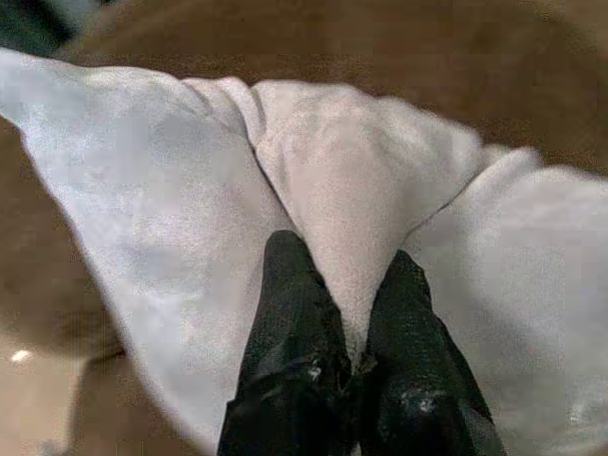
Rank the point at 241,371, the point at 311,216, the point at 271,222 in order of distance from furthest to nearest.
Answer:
the point at 271,222 → the point at 311,216 → the point at 241,371

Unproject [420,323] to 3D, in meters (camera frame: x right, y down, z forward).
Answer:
(0.018, 0.015, 0.062)

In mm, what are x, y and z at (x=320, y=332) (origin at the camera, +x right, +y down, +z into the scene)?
(2, 15, 59)

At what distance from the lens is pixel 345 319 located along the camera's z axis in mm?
64

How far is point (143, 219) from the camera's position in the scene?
0.115m

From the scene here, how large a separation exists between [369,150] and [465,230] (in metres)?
0.038

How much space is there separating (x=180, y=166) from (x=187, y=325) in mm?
47

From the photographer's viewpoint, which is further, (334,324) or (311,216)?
(311,216)

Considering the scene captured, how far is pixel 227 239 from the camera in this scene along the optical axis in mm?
106

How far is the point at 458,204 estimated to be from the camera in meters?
0.119

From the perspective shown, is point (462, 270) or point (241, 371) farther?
point (462, 270)

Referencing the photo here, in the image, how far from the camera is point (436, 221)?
11.7cm

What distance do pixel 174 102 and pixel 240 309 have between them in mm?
78

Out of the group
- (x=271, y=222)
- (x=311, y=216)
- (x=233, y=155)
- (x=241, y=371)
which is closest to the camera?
(x=241, y=371)

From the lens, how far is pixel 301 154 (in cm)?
11.4

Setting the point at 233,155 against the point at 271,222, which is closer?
the point at 271,222

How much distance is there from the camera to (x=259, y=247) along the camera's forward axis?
101mm

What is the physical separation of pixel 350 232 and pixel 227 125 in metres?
0.080

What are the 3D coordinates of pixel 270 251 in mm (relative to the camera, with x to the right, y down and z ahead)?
(-6, 4, 77)

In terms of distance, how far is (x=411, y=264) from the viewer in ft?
0.242

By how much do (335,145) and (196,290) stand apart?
0.052 metres

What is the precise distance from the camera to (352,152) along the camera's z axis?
0.336 ft
